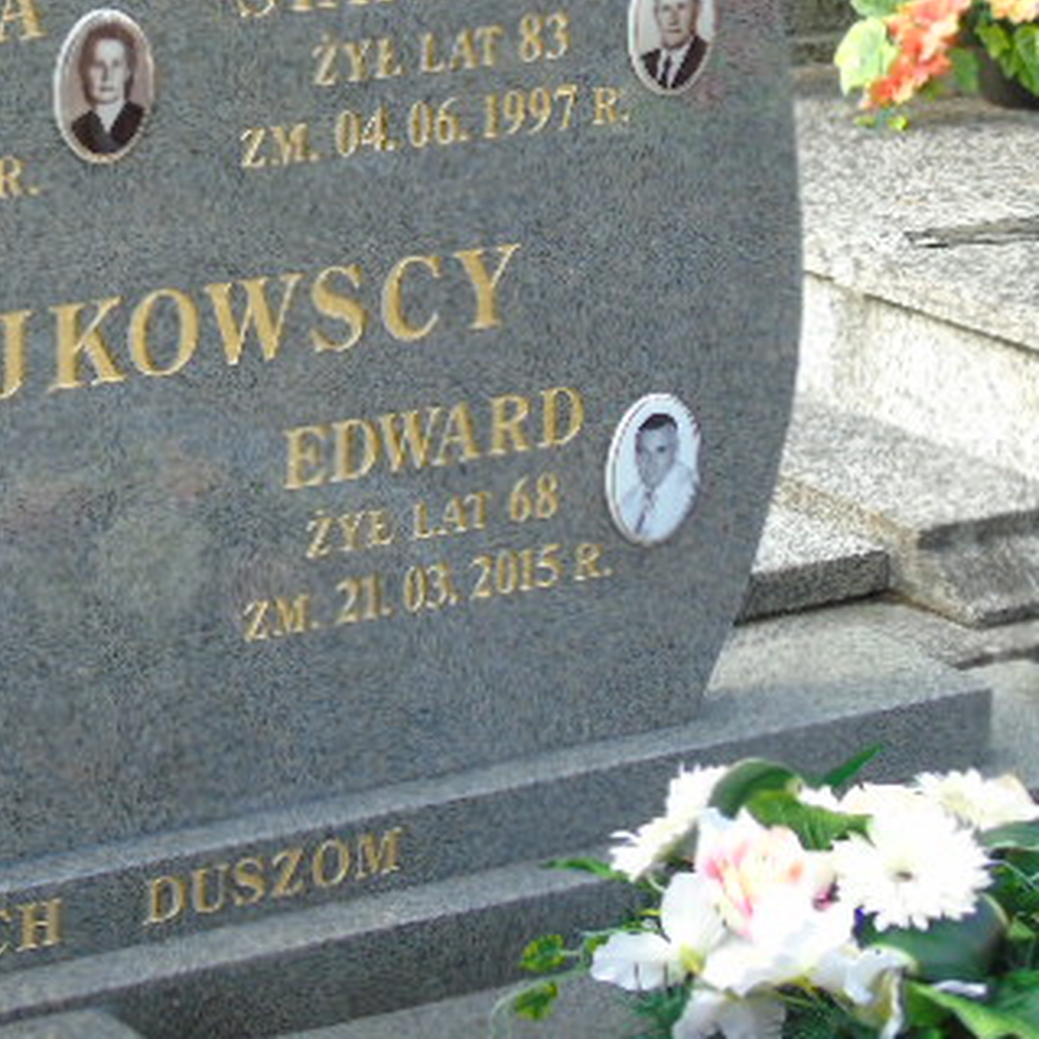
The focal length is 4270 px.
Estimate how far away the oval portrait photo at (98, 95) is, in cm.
285.8
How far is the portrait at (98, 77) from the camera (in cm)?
285.8
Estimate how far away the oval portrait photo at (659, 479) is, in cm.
315.0
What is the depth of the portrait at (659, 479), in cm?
315.0
